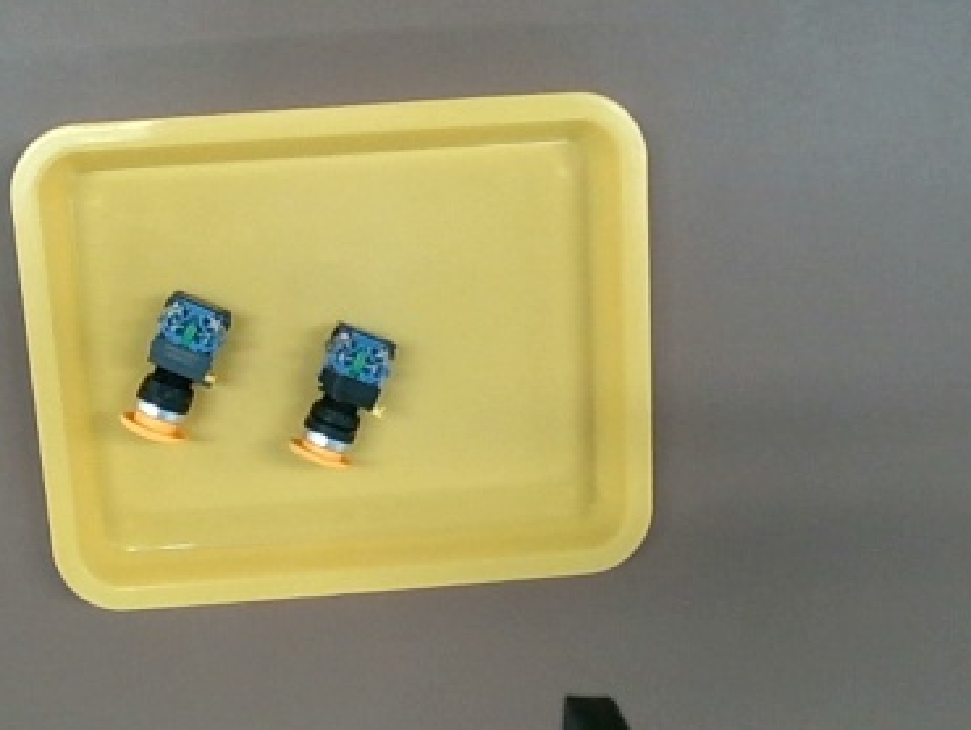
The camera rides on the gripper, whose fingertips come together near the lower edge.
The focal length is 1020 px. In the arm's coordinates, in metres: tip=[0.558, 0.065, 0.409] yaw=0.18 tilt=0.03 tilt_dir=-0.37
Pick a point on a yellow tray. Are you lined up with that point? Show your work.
Yellow tray: pixel (473, 229)
Where the gripper would land: (299, 362)
Error right in the picture ≈ 0.098 m
Error up in the picture ≈ 0.073 m
Picture right, in the arm's axes = (cos(yaw), sin(yaw)) = (cos(0.18), sin(0.18)) = (0.984, 0.179)
Picture up, in the arm's axes = (-sin(yaw), cos(yaw)) = (-0.179, 0.984)
Move = error right * picture right + error up * picture up = 0.098 * (0.984, 0.179) + 0.073 * (-0.179, 0.984) = (0.083, 0.089) m
New position = tip + move = (0.558, 0.065) + (0.083, 0.089) = (0.641, 0.154) m
Distance to move = sqrt(0.083^2 + 0.089^2) = 0.122 m
Lined up (within 0.02 m)? 0.122 >= 0.02, so no
